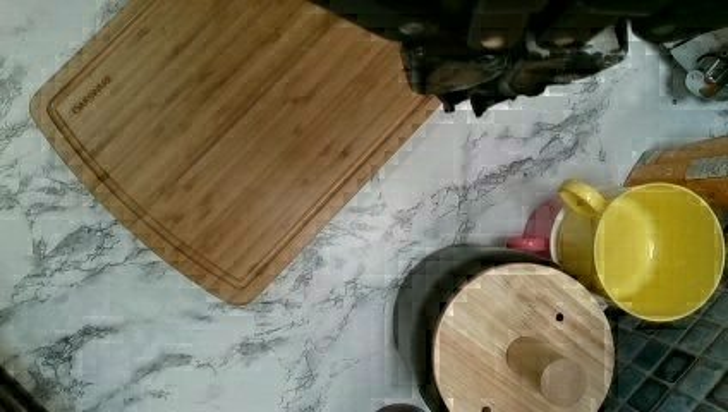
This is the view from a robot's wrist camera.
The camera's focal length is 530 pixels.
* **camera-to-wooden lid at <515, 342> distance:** 394 mm.
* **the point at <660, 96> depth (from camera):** 589 mm.
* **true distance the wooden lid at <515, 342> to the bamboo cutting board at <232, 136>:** 329 mm.
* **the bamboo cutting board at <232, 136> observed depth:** 531 mm.
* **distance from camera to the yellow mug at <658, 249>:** 471 mm.
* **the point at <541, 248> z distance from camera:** 496 mm.
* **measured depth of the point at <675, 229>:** 452 mm.
